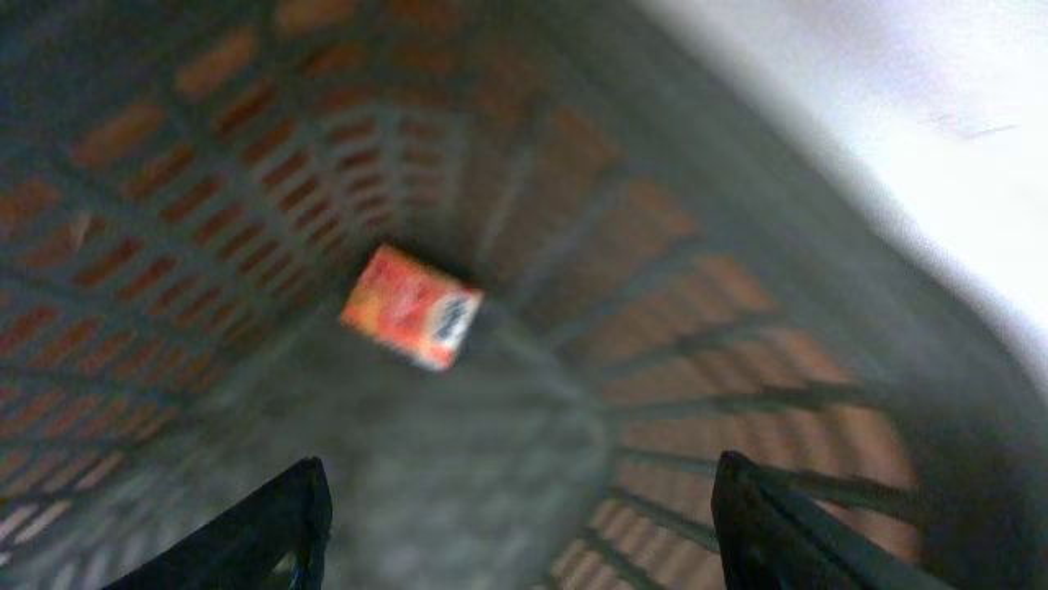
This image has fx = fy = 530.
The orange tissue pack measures 7.5 centimetres across.
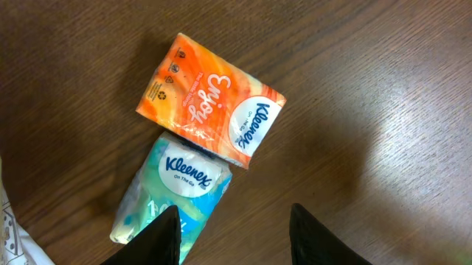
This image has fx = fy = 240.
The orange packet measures 5.0 centimetres across.
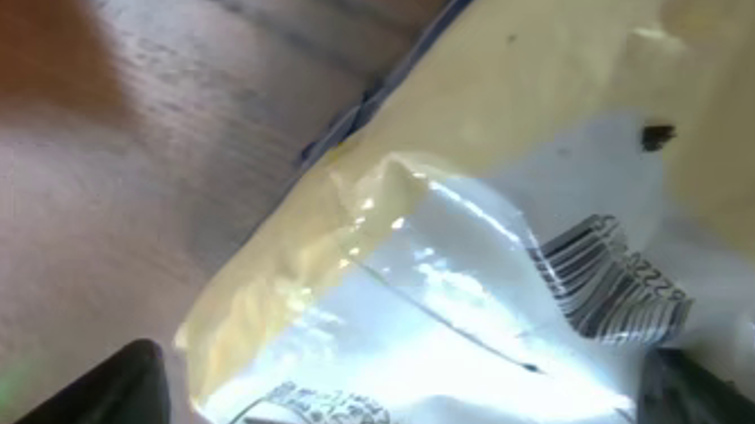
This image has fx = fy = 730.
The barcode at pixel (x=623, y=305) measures 1.1 centimetres across.
